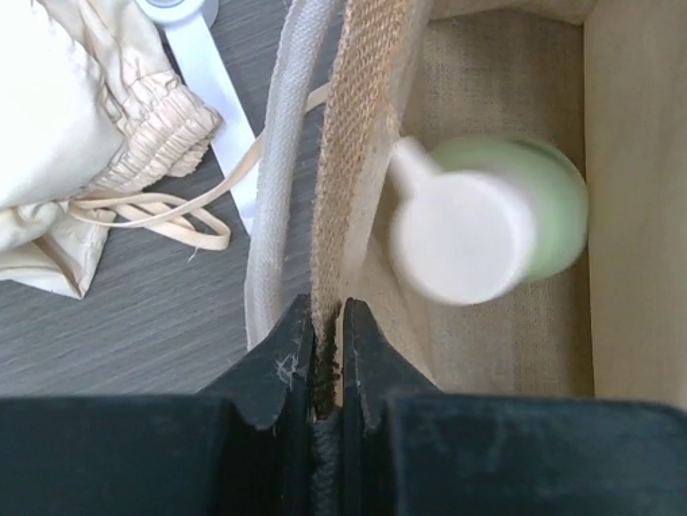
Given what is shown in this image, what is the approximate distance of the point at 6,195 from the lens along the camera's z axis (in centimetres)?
27.0

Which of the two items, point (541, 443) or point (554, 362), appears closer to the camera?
point (541, 443)

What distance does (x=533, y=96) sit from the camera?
36.5 cm

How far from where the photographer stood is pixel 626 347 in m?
0.289

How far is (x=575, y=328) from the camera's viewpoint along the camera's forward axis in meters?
0.342

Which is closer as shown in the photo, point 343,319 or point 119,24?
point 343,319

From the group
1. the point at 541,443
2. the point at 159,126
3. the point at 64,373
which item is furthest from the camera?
the point at 64,373

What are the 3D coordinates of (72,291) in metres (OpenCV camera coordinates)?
(-0.178, 0.022, 0.342)

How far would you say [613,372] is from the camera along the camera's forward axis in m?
0.305

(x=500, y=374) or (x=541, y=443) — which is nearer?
(x=541, y=443)

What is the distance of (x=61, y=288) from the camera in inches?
13.43

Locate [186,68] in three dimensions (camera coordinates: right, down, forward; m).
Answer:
(-0.106, -0.129, 0.353)

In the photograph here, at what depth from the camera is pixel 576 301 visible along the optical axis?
345 mm

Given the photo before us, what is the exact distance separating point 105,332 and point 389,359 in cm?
30.5

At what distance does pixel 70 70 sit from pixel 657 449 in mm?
295

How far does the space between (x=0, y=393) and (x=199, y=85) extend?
0.803 ft

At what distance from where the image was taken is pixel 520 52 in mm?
369

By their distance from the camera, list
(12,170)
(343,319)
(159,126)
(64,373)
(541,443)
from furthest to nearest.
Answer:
(64,373) > (159,126) > (12,170) > (343,319) > (541,443)

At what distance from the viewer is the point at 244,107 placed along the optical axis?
36.8cm

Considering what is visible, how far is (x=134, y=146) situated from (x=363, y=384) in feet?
0.884

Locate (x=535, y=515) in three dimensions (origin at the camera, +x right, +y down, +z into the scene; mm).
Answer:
(11, 15, 30)

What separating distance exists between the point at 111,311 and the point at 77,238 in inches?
2.09

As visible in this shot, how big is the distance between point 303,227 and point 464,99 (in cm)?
14.3
